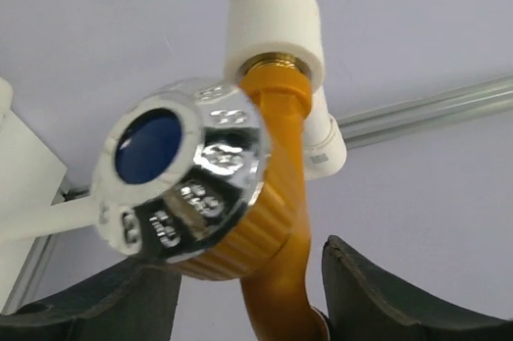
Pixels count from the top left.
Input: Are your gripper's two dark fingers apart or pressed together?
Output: The two dark fingers are apart.
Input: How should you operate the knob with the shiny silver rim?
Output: Grip its rim and twist gently.
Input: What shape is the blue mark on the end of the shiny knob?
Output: The blue mark is round.
